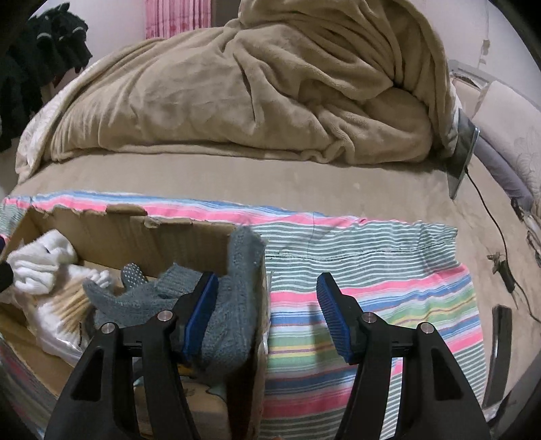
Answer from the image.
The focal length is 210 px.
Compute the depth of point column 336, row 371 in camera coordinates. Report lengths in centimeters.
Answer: 10.6 cm
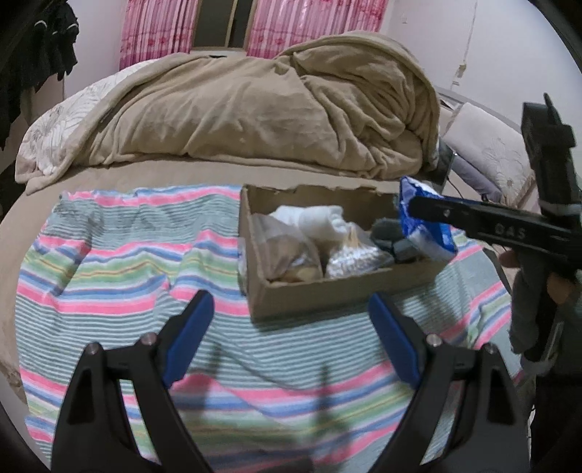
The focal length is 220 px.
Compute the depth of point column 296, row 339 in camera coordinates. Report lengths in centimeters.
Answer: 18.7 cm
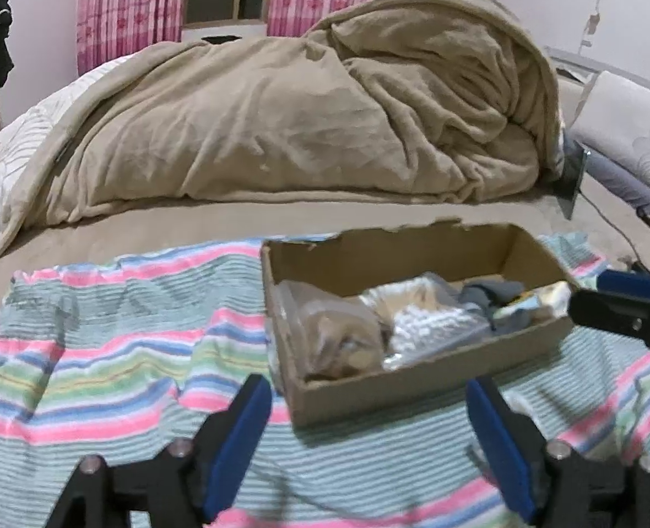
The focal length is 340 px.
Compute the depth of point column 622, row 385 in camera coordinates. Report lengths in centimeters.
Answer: 23.3 cm
